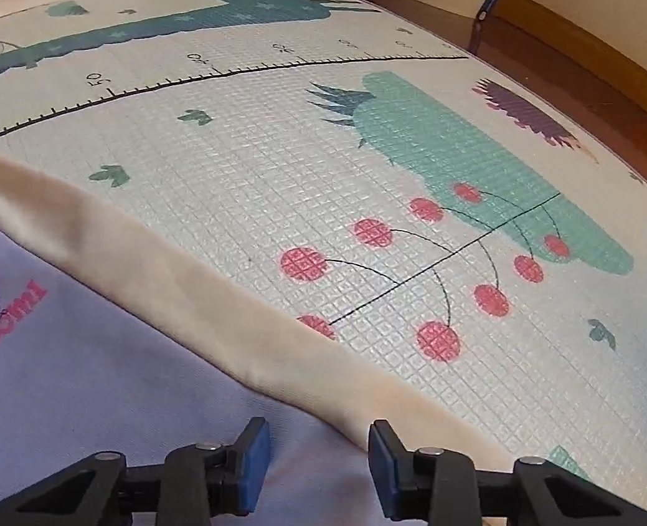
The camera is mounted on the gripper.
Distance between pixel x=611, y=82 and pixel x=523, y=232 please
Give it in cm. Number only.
102.8

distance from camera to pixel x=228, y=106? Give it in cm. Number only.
34.8

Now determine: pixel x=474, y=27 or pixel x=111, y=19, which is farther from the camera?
pixel x=474, y=27

